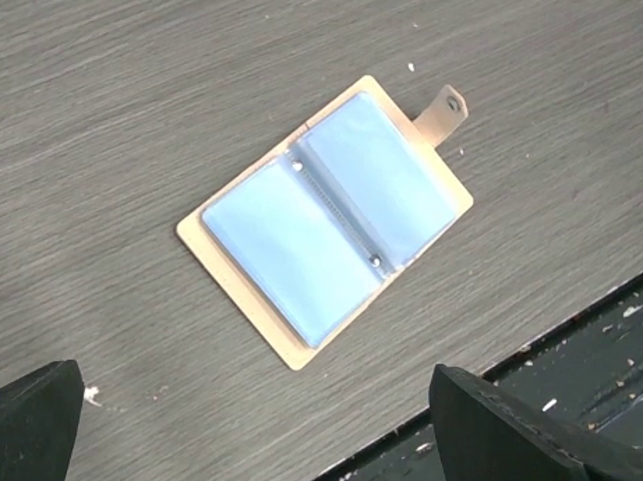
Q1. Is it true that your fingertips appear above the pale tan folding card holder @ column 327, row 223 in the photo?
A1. No.

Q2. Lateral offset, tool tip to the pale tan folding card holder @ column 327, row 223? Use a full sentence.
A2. The left/right displacement of the pale tan folding card holder @ column 327, row 223 relative to the tool tip is 1.5 inches to the right.

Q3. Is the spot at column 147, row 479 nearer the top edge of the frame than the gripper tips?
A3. No.

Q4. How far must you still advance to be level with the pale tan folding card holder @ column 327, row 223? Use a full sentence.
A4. Moving straight along its axis, the tool tip reaches the level of the pale tan folding card holder @ column 327, row 223 after 6.7 inches.

